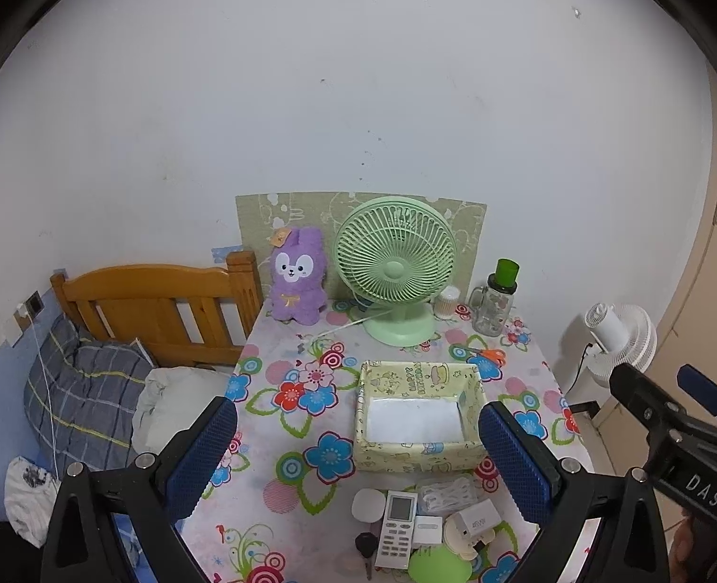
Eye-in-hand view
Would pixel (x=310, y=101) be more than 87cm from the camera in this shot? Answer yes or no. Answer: no
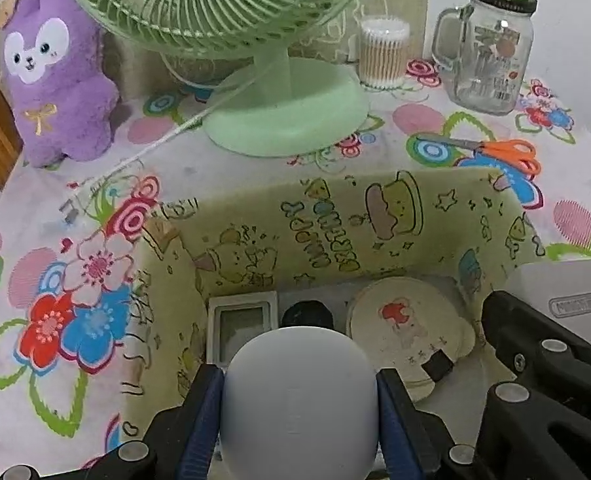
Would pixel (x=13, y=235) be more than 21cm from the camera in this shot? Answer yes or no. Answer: yes
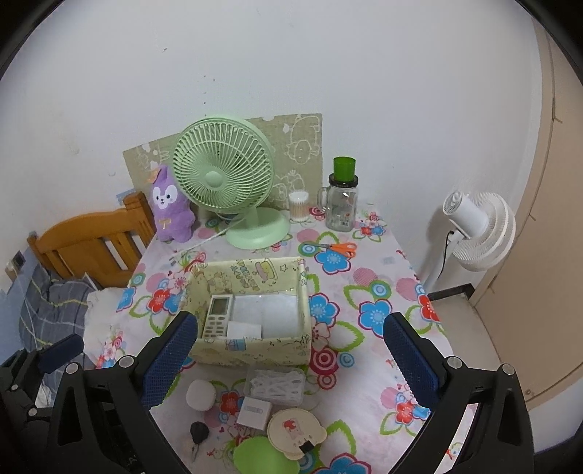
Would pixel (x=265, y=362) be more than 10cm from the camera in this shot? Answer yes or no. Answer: yes
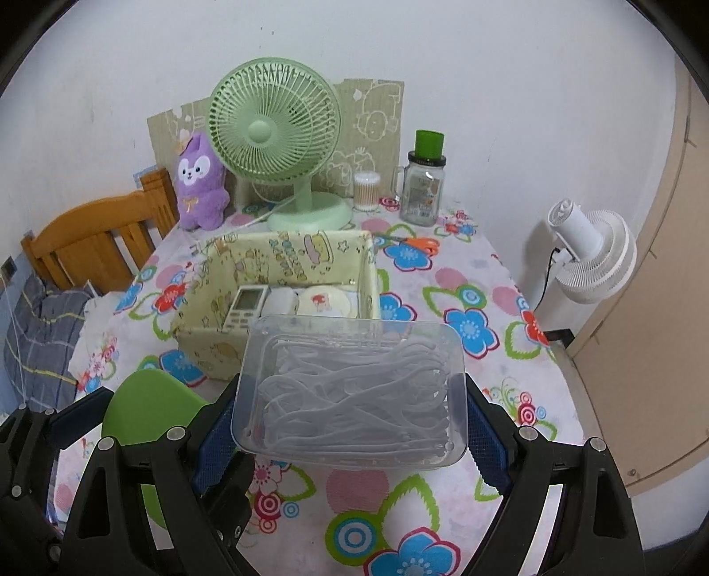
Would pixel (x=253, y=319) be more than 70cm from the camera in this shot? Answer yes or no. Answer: no
